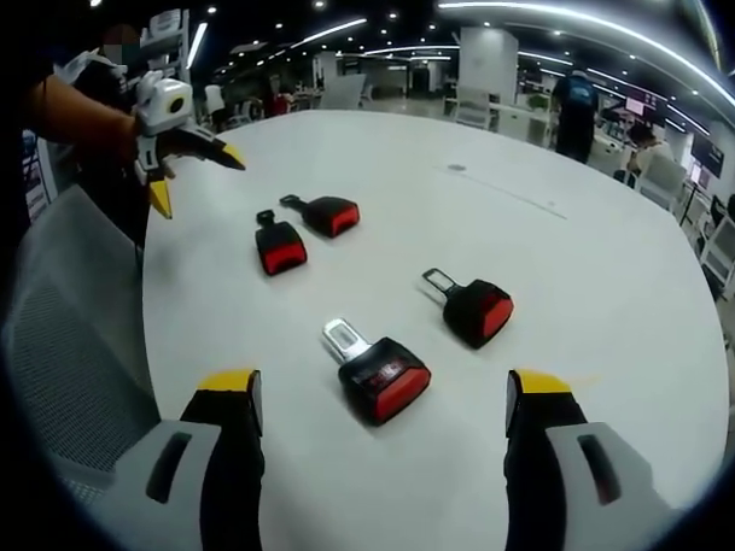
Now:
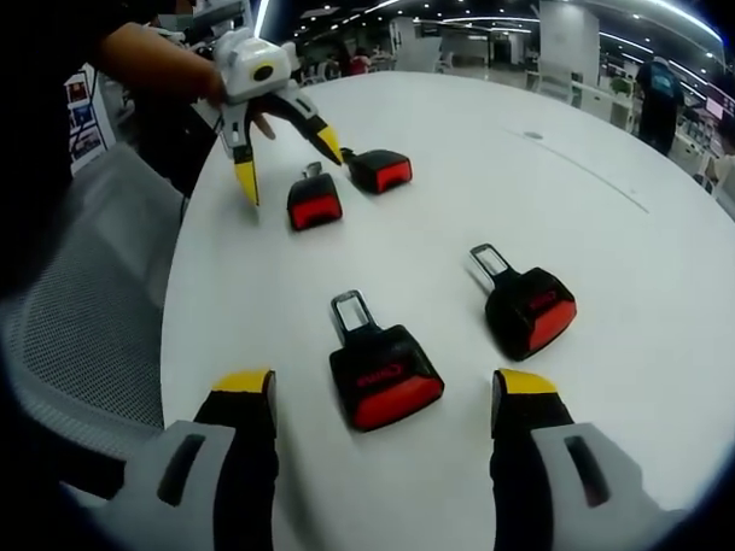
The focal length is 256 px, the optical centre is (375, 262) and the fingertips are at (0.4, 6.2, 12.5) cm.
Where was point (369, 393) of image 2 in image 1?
[381, 388]
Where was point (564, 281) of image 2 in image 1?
[500, 287]
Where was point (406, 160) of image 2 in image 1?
[354, 206]
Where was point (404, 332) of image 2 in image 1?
[391, 341]
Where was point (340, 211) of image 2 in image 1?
[305, 255]
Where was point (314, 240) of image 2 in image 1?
[287, 283]
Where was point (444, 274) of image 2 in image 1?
[402, 296]
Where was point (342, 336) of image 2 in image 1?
[335, 357]
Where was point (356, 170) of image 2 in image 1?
[310, 217]
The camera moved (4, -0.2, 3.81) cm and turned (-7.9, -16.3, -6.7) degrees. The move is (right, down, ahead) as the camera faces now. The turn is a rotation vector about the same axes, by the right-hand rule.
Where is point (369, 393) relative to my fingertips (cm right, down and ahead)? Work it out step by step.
In image 1: (381, 388)
Lens distortion: small
With the camera's turn undone = (381, 388) rotated by (7.9, 16.3, 6.7) degrees = (441, 355)
Disparity in x = 441 - 369 = 72 px
Pixels from centre = 441 - 375 = 66 px
Depth = (focal length × move right - pixels from centre × move ahead) / disparity = (256 × 4 - 66 × 3.81) / 72 = (1024 - 251.46) / 72 = 772.54 / 72 = 10.7 cm
Right of the camera ≈ -0.2 cm
Down from the camera ≈ 6.0 cm
From the fingertips = (right, down, depth) - fingertips = (-0.2, 6.0, 10.7) - (0.4, 6.2, 12.5) = (-0.6, -0.2, -1.8) cm
Between the fingers? yes
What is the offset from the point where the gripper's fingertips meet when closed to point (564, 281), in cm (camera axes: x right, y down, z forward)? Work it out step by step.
In image 1: (500, 287)
Lens distortion: too large to triangulate
Estimated depth ≈ 16.4 cm
Right of the camera ≈ 15.2 cm
Down from the camera ≈ 1.5 cm
From the fingertips = (right, down, depth) - fingertips = (15.2, 1.5, 16.4) - (0.4, 6.2, 12.5) = (14.8, -4.7, 3.9) cm
Between the fingers? no
